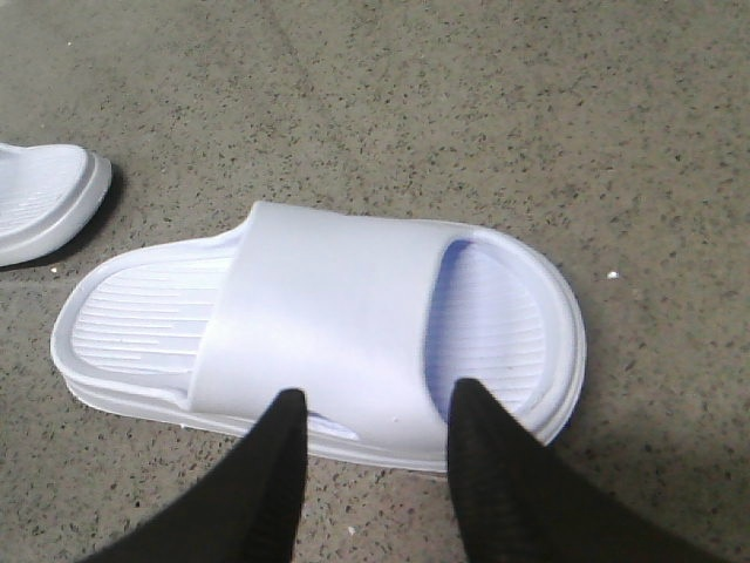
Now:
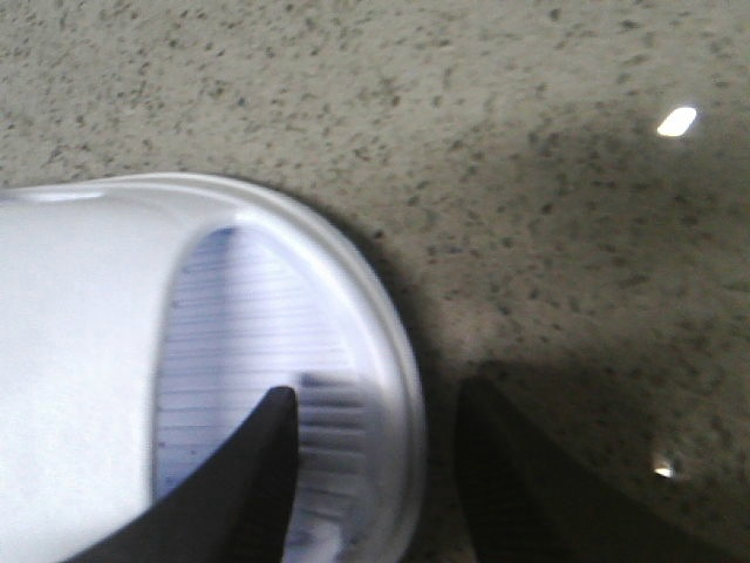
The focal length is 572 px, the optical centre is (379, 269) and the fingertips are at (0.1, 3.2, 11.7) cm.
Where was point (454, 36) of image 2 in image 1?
[614, 165]
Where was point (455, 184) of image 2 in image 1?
[613, 240]
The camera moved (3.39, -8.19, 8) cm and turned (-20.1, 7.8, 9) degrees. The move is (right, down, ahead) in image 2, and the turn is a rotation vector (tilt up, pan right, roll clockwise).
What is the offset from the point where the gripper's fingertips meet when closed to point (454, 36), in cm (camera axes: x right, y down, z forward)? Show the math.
Match in image 1: (614, 165)
Lens distortion: small
Corrected for the turn = (614, 165) rotated by (20.1, -7.8, -9) degrees = (517, -91)
Shift in y = -91 − 36 = -127 px
Pixels from centre = -91 − 269 = -360 px
Depth = (focal length × move down − pixels from centre × move ahead) / shift = (572 × (-8.19) − (-360) × 8) / (-127) = (-4684.68 − (-2880)) / (-127) = -1804.68 / (-127) = 14.2 cm
Right of the camera = (x − centre x) × depth / focal length = (454 − 379) × 14.2 / 572 = 1.9 cm
Down from the camera = (y − centre y) × depth / focal length = (36 − 269) × 14.2 / 572 = -5.8 cm
Offset = (right, down, depth) − fingertips = (1.9, -5.8, 14.2) − (0.1, 3.2, 11.7) = (1.8, -9.0, 2.5) cm
Would the fingertips close on that exact spot? no
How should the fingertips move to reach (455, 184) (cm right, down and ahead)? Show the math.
Match in image 1: (613, 240)
Lens distortion: small
Corrected for the turn = (613, 240) rotated by (20.1, -7.8, -9) degrees = (519, 0)
Shift in y = 0 − 184 = -184 px
Pixels from centre = 0 − 269 = -269 px
Depth = (focal length × move down − pixels from centre × move ahead) / shift = (572 × (-8.19) − (-269) × 8) / (-184) = (-4684.68 − (-2152)) / (-184) = -2532.68 / (-184) = 13.8 cm
Right of the camera = (x − centre x) × depth / focal length = (455 − 379) × 13.8 / 572 = 1.8 cm
Down from the camera = (y − centre y) × depth / focal length = (184 − 269) × 13.8 / 572 = -2.1 cm
Offset = (right, down, depth) − fingertips = (1.8, -2.1, 13.8) − (0.1, 3.2, 11.7) = (1.7, -5.3, 2.1) cm
Would the fingertips close on that exact spot? no
